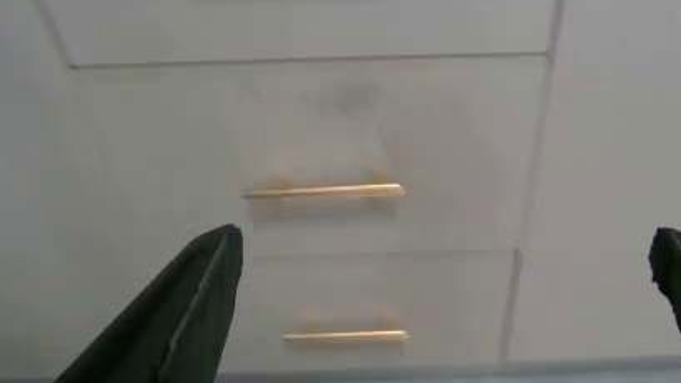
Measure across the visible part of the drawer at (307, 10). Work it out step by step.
Physical size ~ 37.8 cm
Edge pixels: (49, 10), (551, 10)
Apparent size = 551 - 49 = 502 px
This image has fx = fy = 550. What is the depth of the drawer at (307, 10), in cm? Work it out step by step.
Distance = focal length * physical size / apparent size = 550 * 37.8 / 502 = 41.4 cm
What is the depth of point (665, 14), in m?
0.426
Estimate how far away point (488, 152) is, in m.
0.515
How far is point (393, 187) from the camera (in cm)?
53.4
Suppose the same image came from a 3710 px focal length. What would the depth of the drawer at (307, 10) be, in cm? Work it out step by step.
Distance = focal length * physical size / apparent size = 3710 * 37.8 / 502 = 279.4 cm
